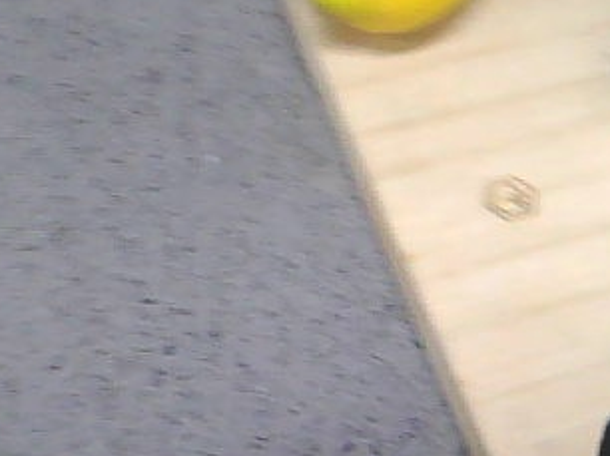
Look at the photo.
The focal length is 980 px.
Q: Tell me how far into the scene point (463, 295) sits, measured from the camera. In millimeters, please.
A: 293mm.
Q: Give the depth of point (78, 62) relative to the camera. In millimeters, please.
A: 358mm.
Q: Give the pixel coordinates of a grey counter.
A: (10, 158)
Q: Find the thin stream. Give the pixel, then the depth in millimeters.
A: Not found.
